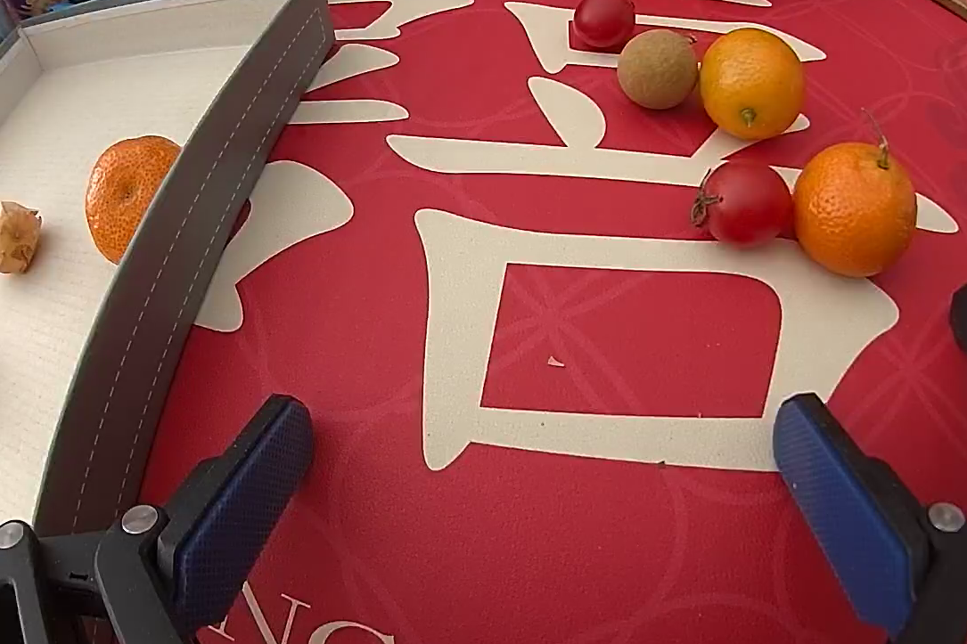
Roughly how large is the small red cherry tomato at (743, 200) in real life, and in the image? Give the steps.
True size ≈ 2.1 cm
Opposite edges: (738, 247), (747, 163)
Apparent size = √((747 − 738)² + (247 − 163)²) = 84 px
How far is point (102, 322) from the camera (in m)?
0.086
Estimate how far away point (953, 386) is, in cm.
11.2
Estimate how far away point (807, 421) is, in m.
0.091
